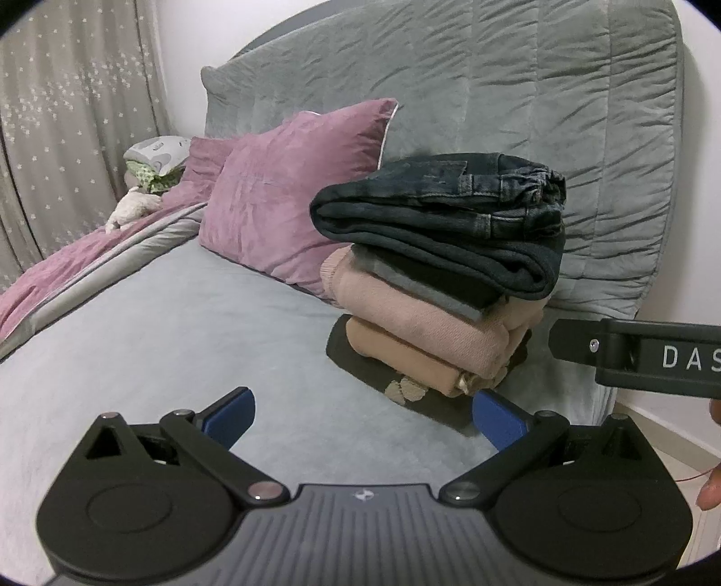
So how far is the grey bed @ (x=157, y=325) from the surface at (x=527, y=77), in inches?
36.0 in

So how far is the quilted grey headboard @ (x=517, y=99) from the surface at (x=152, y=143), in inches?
80.3 in

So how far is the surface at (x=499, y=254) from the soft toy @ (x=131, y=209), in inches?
46.7 in

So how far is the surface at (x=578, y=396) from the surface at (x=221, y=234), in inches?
33.7 in

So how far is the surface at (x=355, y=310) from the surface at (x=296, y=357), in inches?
7.2 in

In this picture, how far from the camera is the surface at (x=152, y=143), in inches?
62.5 in

